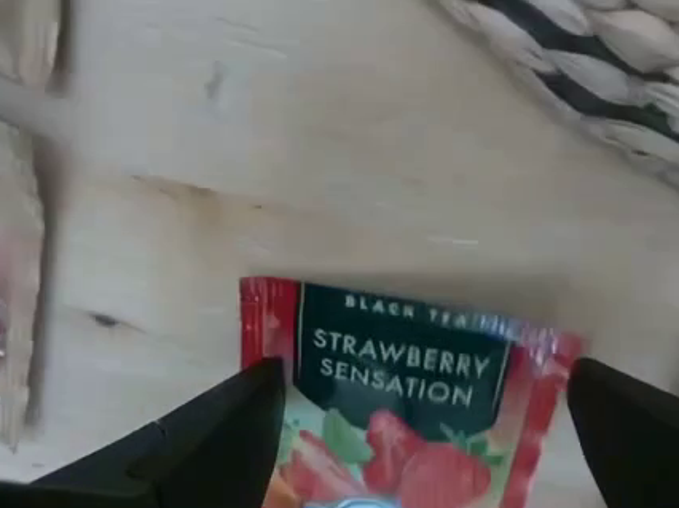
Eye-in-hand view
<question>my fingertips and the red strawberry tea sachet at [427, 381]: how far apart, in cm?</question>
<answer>1.1</answer>
